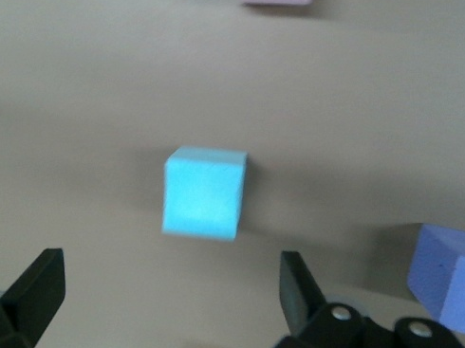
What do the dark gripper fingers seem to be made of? Probably black plastic
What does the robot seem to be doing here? Probably reaching to pick up a block
Tell me whether the purple cube at [461, 280] sits left of the fingers. no
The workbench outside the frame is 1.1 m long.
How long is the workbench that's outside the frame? 1.1 m
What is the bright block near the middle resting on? The bright block is resting on a plain greyish surface.
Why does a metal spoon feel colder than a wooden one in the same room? Metal conducts heat away from your hand faster than wood does.
